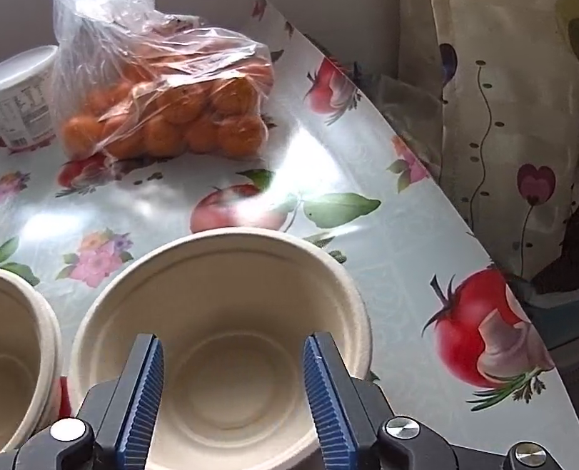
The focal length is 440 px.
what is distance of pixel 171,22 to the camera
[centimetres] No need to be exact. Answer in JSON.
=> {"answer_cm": 38}
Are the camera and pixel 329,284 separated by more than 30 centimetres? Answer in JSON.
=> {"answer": false}
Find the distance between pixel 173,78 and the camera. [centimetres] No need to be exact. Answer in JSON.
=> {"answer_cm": 34}
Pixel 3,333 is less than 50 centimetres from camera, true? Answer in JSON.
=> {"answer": true}
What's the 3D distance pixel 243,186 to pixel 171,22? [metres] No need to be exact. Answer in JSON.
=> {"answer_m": 0.19}
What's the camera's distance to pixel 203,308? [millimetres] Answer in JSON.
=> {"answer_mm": 227}
